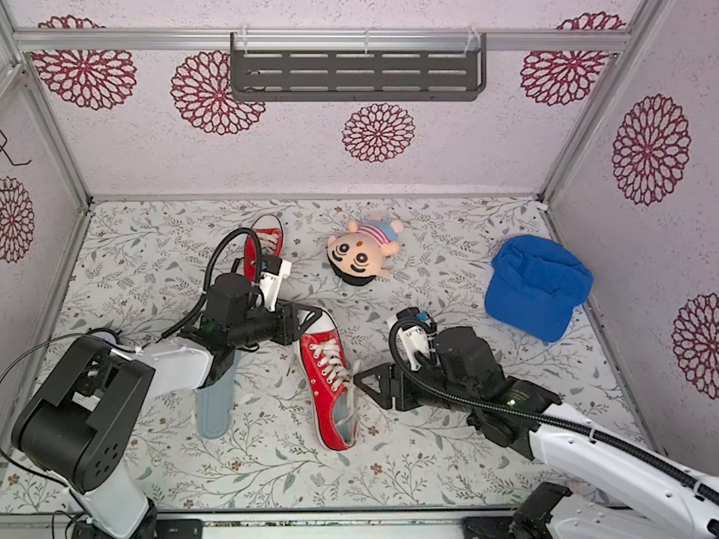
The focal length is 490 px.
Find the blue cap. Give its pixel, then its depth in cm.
(535, 288), 102.3 cm
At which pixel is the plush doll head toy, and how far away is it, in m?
(356, 256), 1.016 m
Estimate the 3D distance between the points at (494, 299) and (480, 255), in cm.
11.6
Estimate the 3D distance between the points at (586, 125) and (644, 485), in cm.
85.1
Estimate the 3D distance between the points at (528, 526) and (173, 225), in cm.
91.3
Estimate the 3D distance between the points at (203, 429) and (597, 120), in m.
1.042
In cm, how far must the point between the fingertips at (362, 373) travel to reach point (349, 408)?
6.3
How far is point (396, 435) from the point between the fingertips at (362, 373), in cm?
16.0
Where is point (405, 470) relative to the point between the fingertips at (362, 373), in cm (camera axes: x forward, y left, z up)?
3.0, -7.8, -17.2
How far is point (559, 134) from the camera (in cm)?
114.9
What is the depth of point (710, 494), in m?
0.444
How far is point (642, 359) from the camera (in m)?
0.961
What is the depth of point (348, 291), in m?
1.062
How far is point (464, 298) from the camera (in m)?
1.050
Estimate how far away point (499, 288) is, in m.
1.055
